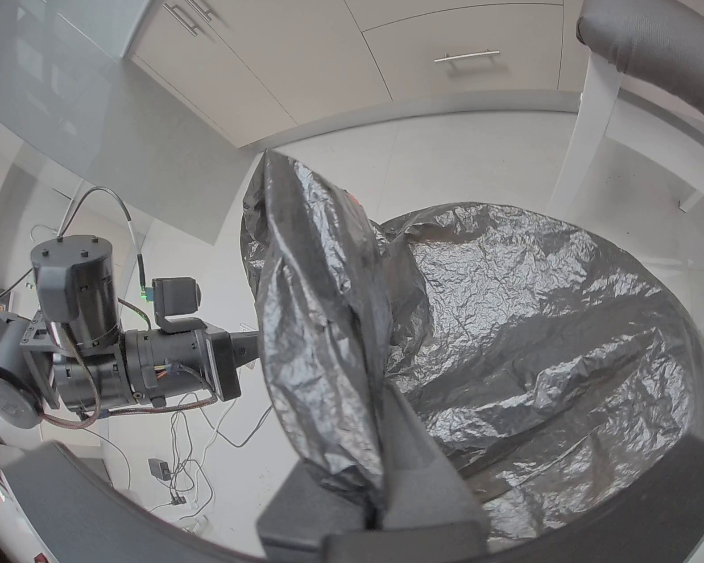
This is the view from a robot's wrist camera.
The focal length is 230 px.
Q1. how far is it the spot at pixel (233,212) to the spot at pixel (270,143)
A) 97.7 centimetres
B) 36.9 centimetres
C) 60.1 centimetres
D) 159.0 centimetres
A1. B) 36.9 centimetres

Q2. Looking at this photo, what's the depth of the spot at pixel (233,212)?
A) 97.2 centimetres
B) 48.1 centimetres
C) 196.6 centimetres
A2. A) 97.2 centimetres

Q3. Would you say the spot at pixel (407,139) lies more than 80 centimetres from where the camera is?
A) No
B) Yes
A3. A) No

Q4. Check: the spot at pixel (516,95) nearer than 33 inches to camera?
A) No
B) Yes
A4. B) Yes

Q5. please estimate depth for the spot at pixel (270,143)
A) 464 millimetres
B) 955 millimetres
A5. B) 955 millimetres

